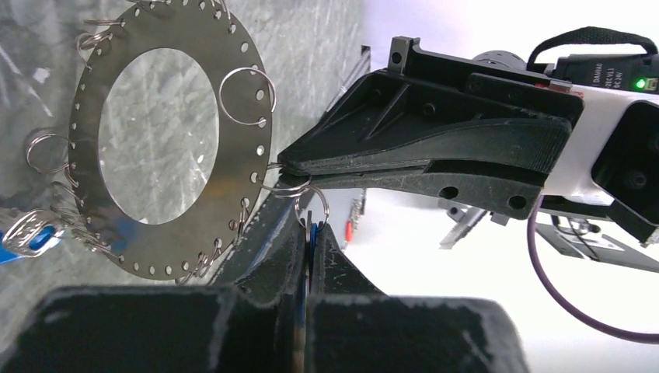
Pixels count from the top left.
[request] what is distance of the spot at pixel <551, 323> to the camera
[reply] 54.7 in
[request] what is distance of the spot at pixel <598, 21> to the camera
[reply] 22.8 in
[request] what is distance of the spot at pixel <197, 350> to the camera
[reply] 1.2 in
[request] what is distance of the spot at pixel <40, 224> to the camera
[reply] 7.5 in
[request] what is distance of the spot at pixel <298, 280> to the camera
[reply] 3.3 in
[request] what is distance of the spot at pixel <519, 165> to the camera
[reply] 6.0 in
